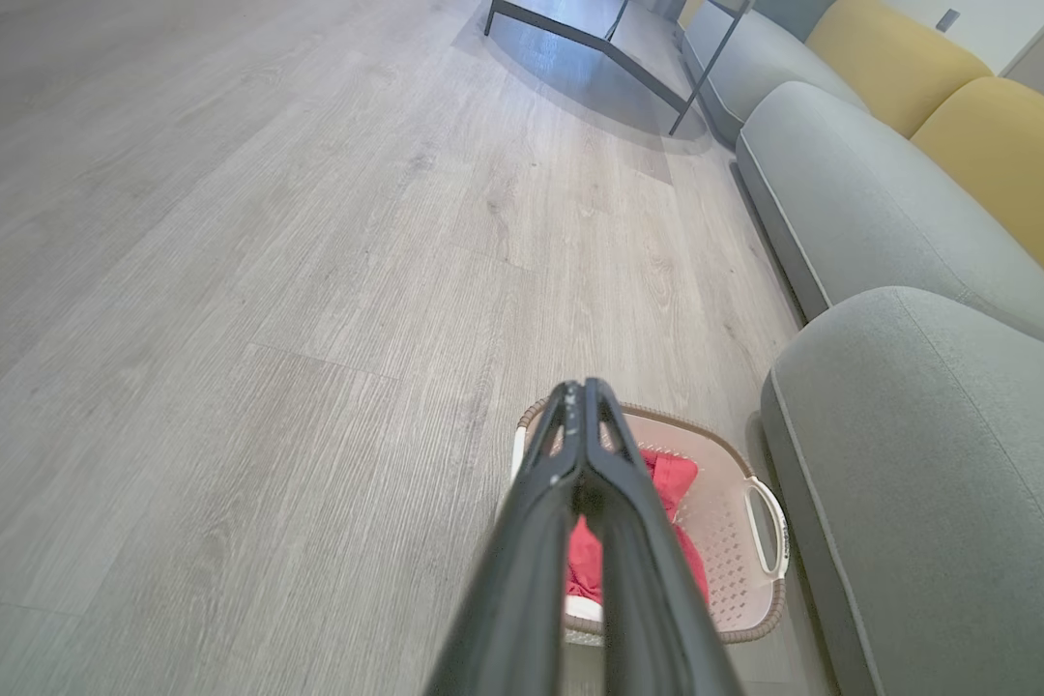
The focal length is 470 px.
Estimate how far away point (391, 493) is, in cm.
52.4
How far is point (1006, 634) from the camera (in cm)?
40.7
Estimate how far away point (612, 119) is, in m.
1.548
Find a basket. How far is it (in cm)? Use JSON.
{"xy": [714, 518], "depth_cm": 57.1}
